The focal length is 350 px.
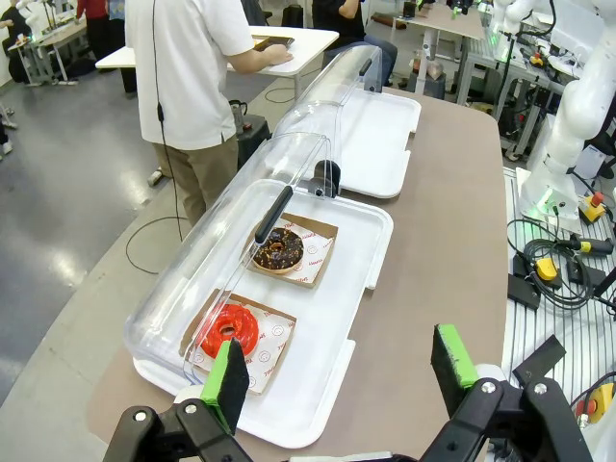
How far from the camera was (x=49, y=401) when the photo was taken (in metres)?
1.14

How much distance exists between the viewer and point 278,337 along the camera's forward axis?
50.5 centimetres

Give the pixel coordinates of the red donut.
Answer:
(228, 330)

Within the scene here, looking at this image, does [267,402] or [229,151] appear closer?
[267,402]

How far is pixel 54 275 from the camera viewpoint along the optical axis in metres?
1.58

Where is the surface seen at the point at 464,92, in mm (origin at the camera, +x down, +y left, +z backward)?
(-1011, -1109, -2154)

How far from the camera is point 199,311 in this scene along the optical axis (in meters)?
0.38

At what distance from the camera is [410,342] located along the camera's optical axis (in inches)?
20.32

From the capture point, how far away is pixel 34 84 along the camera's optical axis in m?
3.55

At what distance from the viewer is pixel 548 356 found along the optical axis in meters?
0.60

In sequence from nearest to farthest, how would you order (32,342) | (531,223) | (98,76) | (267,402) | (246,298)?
(267,402) → (246,298) → (531,223) → (32,342) → (98,76)

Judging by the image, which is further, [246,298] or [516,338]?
[516,338]

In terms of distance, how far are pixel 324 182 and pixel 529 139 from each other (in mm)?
2375

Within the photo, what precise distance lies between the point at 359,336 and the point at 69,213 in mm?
2141

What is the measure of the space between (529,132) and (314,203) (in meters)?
2.25

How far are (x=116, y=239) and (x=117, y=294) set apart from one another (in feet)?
1.24

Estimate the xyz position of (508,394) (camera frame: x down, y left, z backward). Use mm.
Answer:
(50, -63, -89)

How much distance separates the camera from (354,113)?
0.93 meters
